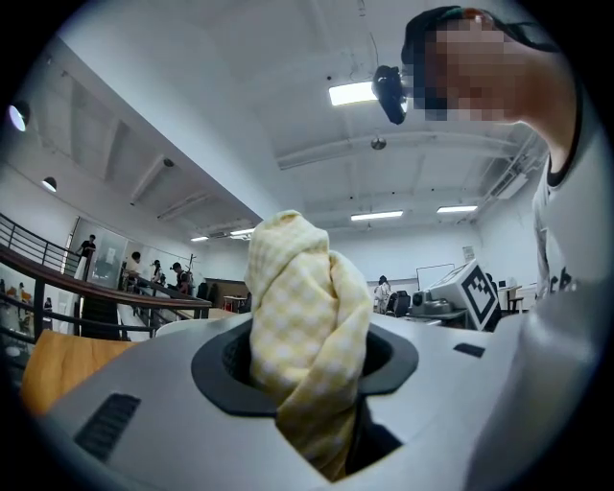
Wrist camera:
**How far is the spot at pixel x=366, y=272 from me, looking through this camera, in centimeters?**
393.1 cm

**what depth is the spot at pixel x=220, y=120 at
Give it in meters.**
1.149 m

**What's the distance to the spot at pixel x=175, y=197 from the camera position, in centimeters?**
331.0 cm

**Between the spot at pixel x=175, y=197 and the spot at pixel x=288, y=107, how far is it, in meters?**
4.028 m

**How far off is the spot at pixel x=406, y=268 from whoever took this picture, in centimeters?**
360.6 cm

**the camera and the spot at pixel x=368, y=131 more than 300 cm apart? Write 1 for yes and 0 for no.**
0

